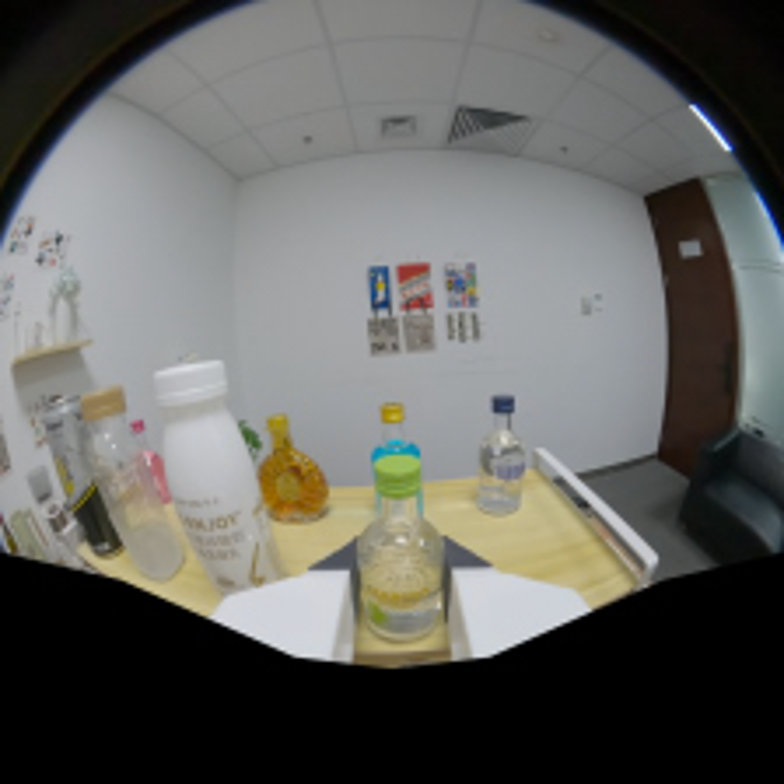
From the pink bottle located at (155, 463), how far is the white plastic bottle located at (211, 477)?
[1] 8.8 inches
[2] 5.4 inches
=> 1
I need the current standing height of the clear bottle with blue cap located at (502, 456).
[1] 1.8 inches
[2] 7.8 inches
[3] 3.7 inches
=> 3
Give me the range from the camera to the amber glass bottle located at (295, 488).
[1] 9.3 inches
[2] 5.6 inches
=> 1
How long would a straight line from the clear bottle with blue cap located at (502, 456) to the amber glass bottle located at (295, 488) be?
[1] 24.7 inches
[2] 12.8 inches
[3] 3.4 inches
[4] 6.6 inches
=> 4
